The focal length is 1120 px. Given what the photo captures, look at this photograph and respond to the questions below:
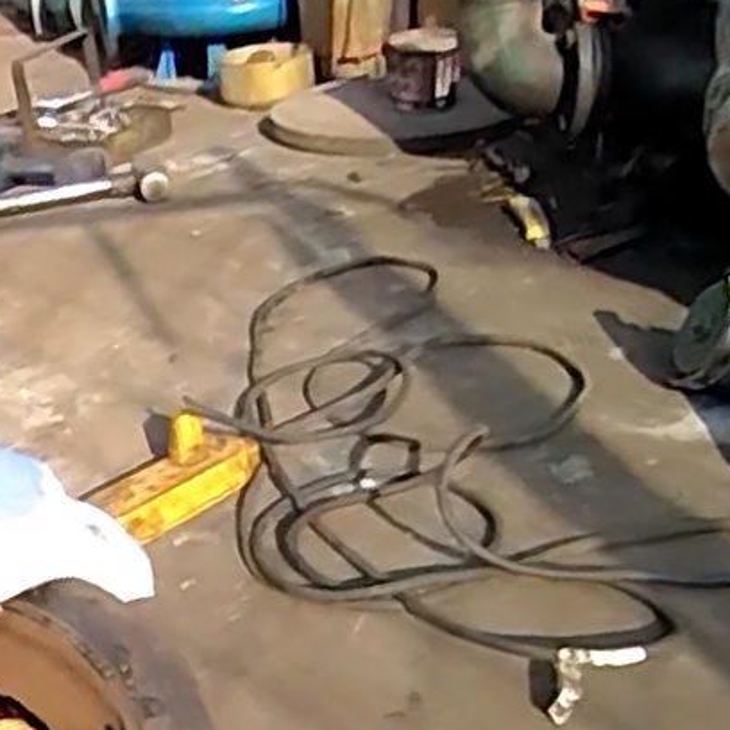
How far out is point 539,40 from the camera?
5.390ft

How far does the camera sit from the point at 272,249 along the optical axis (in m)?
1.61

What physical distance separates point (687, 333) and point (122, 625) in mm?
963

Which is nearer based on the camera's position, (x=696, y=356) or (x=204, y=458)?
(x=204, y=458)

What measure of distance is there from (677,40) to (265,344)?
77.3 centimetres

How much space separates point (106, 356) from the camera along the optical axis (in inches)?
52.49

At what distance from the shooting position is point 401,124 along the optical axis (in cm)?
214.2

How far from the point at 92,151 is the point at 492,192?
701 mm

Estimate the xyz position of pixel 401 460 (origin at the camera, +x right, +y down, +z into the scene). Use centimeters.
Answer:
(3.3, 9.3, 108.0)

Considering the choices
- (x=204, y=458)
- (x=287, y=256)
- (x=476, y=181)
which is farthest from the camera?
(x=476, y=181)

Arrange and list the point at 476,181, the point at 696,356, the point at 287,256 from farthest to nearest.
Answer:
the point at 476,181, the point at 287,256, the point at 696,356

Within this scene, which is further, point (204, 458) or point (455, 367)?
point (455, 367)

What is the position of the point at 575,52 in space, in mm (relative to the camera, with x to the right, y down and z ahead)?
(271, -406, 1631)

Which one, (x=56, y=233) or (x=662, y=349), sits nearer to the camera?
(x=662, y=349)

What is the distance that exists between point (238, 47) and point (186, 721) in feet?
7.97

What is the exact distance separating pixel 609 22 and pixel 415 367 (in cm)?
61.3

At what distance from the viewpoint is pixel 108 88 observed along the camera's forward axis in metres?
2.34

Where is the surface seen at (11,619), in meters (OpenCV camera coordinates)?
(-0.112, 0.081, 0.340)

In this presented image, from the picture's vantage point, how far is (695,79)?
165.5cm

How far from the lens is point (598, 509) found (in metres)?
1.01

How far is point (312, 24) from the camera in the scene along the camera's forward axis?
2442mm

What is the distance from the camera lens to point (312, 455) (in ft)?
3.56

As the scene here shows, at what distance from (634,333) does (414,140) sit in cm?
90.5
